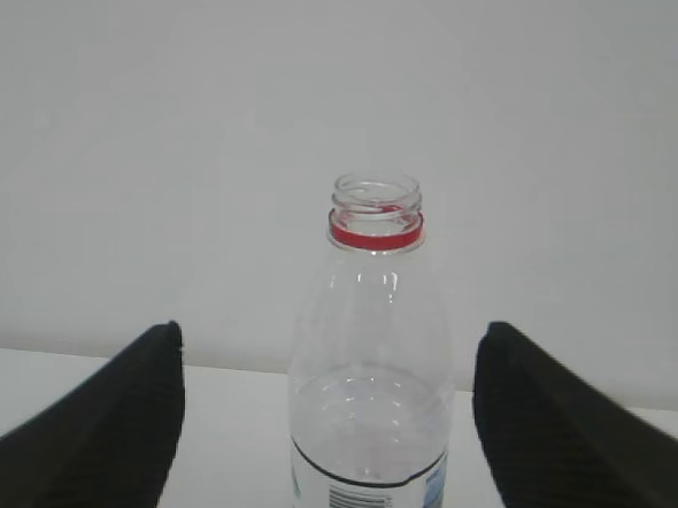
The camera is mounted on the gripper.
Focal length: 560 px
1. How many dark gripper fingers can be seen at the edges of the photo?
There are two dark gripper fingers.
2. Is it point (252,16) or point (239,312) that's farther from the camera?
point (239,312)
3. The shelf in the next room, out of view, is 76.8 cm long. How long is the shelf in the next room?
76.8 cm
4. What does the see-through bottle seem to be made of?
Clear plastic
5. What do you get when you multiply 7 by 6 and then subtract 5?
The result is 37.
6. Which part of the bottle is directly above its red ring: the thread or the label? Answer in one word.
Thread
7. Compare the depth of point (311,133) and point (406,348); which is closer to the camera?
point (406,348)
8. How far from the camera would you say the bottle at (372,352) is, in cm? No need to be exact. Don't use digits.
nineteen centimetres
